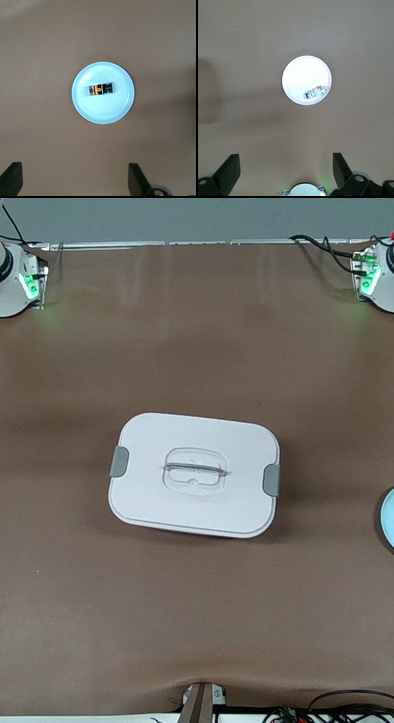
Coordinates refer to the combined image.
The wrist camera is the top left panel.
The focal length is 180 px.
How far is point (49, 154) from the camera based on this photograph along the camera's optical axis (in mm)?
589

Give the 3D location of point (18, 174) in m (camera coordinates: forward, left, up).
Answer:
(0.137, 0.063, -0.061)

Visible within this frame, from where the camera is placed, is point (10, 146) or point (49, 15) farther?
point (10, 146)

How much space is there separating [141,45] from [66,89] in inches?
10.18

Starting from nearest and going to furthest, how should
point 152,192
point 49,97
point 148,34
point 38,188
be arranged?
1. point 152,192
2. point 148,34
3. point 49,97
4. point 38,188

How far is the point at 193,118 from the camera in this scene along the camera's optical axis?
1.816 ft

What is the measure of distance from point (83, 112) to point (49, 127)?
123 millimetres

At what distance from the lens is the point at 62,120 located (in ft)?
1.880

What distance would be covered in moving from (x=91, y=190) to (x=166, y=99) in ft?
1.264

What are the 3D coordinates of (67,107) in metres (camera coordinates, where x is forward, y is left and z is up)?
(0.567, 0.097, -0.030)

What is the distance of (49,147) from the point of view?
1.924 ft

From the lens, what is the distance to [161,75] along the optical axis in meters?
0.542

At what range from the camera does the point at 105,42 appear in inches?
21.13

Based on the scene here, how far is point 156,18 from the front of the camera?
0.522 metres

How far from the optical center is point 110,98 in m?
0.549

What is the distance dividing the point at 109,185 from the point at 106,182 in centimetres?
1.2

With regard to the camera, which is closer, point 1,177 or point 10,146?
point 1,177
